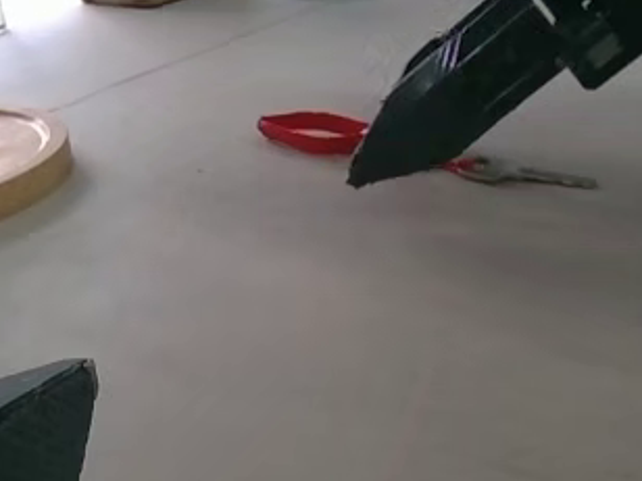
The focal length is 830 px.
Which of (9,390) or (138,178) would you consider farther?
(138,178)

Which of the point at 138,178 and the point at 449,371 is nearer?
the point at 449,371

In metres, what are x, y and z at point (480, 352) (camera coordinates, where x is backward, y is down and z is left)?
(-0.203, 0.028, -0.039)

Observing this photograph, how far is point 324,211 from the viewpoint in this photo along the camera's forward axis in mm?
284

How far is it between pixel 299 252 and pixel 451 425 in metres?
0.093

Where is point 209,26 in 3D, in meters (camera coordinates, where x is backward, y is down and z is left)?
(-0.587, -0.148, 0.078)

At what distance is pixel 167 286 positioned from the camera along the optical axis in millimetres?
239

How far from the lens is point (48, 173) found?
12.32 inches

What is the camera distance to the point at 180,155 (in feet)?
1.133

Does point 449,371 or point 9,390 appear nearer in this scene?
point 9,390

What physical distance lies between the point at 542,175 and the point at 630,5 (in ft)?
0.250

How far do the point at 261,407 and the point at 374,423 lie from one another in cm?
2.6

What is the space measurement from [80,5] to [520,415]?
0.586m

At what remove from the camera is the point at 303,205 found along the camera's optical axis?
29.1 centimetres

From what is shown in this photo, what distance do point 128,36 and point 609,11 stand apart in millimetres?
390

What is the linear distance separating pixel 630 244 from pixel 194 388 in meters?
0.143

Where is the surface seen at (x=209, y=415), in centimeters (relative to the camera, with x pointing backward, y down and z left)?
(-18.1, 4.0, 2.5)

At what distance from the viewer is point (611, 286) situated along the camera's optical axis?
0.230 m

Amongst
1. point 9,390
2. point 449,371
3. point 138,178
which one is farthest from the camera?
point 138,178

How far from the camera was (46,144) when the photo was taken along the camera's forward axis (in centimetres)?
32.6

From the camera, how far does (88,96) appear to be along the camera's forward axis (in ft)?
1.394

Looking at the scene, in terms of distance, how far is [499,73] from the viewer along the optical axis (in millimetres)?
251

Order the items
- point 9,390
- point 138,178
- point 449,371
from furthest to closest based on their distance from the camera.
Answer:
point 138,178
point 449,371
point 9,390
